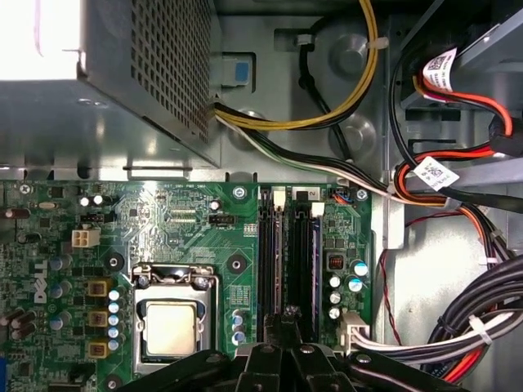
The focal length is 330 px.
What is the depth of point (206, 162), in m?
0.174
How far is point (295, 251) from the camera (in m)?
0.184
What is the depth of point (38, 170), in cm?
20.3
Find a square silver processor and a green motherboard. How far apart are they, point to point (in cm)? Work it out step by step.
Square silver processor: at (169, 331), depth: about 18.9 cm
Green motherboard: at (87, 248), depth: about 19.7 cm
Gap across the image: about 7.0 cm
Depth gap = 19.7 - 18.9 = 0.8 cm
Distance = sqrt(gap across the image^2 + depth gap^2) = sqrt(7.0^2 + 0.8^2) = 7.0 cm
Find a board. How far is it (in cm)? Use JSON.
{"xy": [151, 220], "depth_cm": 19.6}
